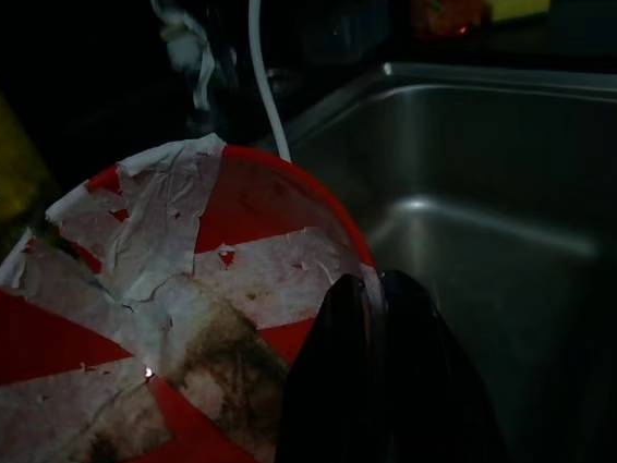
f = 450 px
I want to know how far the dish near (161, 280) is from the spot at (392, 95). The distance is about 0.452 m.
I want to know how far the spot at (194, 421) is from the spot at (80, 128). The distance is about 0.351 m.
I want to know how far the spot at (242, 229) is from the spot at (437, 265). The distance is about 0.440 m.
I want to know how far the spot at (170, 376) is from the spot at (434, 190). The distance is about 0.508 m.
